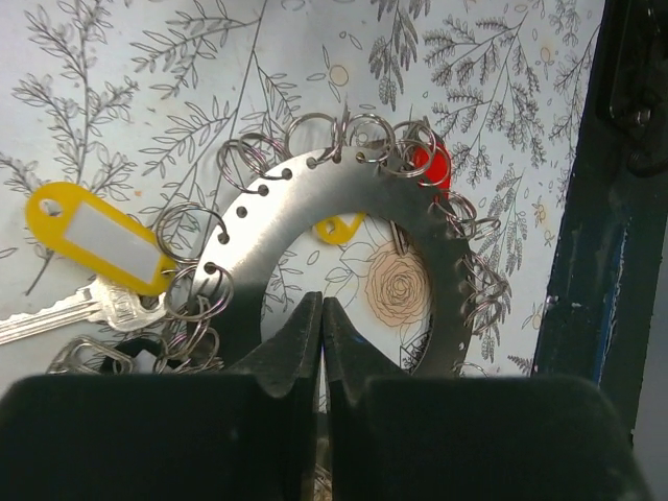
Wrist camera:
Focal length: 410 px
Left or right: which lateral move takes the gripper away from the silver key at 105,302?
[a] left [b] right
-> [b] right
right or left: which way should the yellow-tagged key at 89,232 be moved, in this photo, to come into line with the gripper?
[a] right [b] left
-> [a] right
